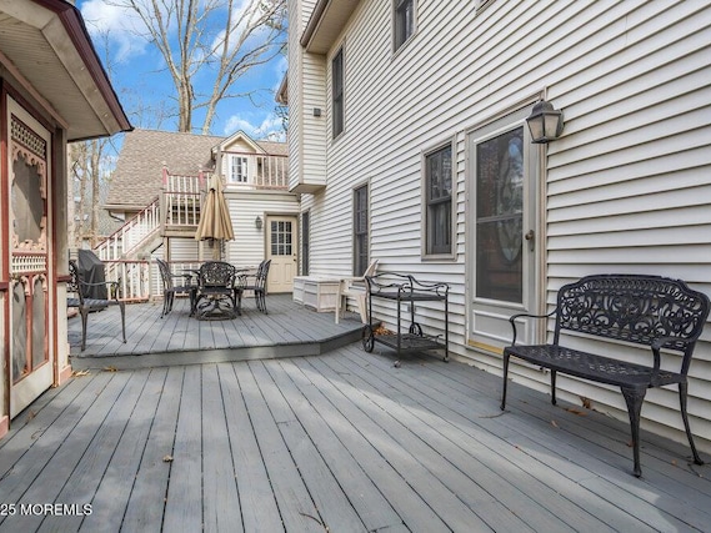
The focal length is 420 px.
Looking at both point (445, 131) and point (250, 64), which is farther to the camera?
point (250, 64)

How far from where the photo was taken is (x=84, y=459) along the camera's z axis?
2.26 metres

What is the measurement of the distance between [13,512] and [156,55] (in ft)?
65.5

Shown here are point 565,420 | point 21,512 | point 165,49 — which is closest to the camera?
point 21,512

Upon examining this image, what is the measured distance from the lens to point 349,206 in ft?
24.6

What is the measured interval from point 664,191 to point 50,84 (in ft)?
13.2

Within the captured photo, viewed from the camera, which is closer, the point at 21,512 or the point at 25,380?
the point at 21,512

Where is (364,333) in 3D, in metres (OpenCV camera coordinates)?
(0.11, 0.85, 5.26)

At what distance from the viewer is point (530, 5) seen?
10.9 ft

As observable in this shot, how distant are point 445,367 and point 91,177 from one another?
19901 millimetres

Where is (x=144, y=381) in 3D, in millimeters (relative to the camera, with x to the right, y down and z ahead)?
(-1853, 1012, 3761)

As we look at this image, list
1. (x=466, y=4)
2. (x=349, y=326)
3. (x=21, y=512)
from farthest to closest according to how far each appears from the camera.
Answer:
1. (x=349, y=326)
2. (x=466, y=4)
3. (x=21, y=512)

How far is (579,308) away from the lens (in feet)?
9.04

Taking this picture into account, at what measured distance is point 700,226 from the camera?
2.20m

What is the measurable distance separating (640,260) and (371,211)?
4.33m

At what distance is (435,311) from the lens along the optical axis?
483 centimetres

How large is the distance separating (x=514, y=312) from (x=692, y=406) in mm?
1399

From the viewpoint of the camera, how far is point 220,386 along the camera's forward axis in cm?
359

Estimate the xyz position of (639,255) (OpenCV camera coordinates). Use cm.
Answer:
(175, -7, 254)

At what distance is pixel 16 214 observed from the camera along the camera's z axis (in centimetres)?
292

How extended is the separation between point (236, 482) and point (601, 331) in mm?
2271

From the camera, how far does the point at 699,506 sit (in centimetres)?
173

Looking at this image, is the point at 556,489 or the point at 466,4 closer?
the point at 556,489
